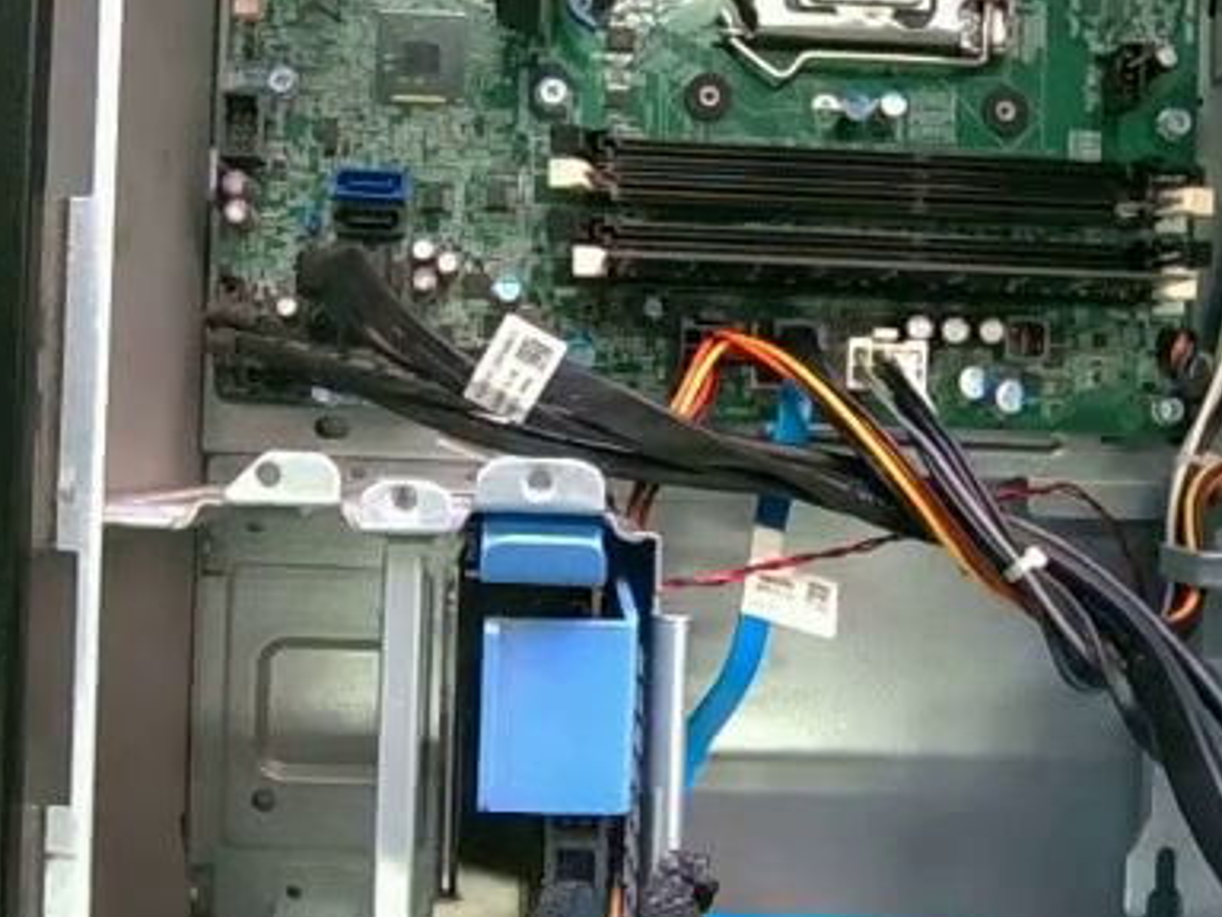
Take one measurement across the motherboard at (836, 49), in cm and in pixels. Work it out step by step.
True span ≈ 24.3 cm
Endpoints: (225, 46), (1199, 52)
Span in the image = √((1199 − 225)² + (52 − 46)²) = 974 px
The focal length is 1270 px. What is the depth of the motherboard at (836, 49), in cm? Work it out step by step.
Depth = focal length × true span / span in the image = 1270 × 24.3 / 974 = 31.7 cm
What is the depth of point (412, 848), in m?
0.171
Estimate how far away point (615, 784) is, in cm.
17.0
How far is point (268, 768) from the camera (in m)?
0.319
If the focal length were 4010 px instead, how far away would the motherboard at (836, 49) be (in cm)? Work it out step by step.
Depth = focal length × true span / span in the image = 4010 × 24.3 / 974 = 100.0 cm
